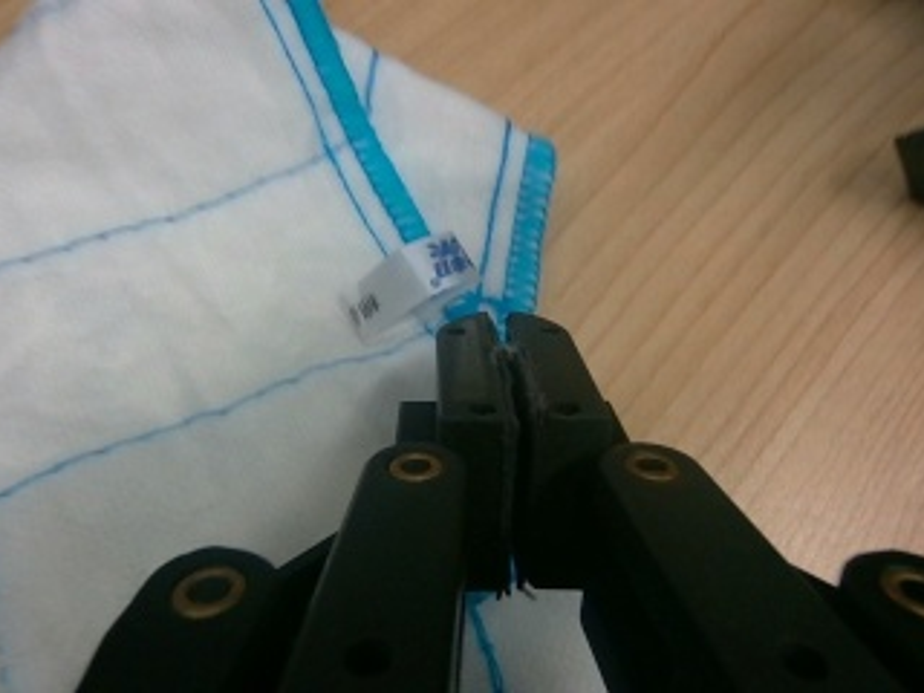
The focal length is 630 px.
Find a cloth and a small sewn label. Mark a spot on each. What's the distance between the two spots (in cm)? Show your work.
Cloth: pixel (99, 304), depth ≈ 12.2 cm
Small sewn label: pixel (402, 290), depth ≈ 12.3 cm
Difference across the image ≈ 5.9 cm
Depth difference = 12.3 - 12.2 = 0.1 cm
Straight-line distance = sqrt(difference across the image^2 + depth difference^2) = sqrt(5.9^2 + 0.1^2) = 5.9 cm
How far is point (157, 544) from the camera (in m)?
0.11
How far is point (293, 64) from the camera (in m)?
0.13
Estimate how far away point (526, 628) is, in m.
0.11
